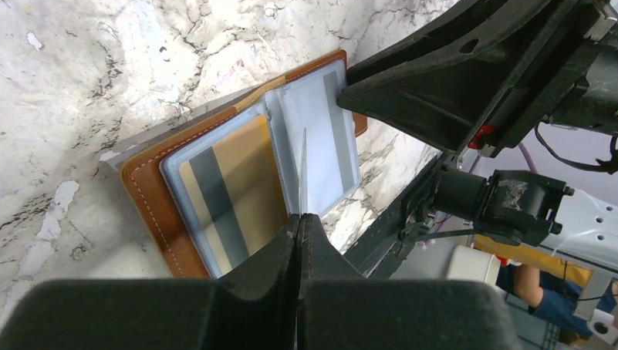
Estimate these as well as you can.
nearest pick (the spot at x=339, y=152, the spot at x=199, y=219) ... The spot at x=199, y=219.
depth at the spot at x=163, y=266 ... 16.0 centimeters.
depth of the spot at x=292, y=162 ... 19.7 centimeters.
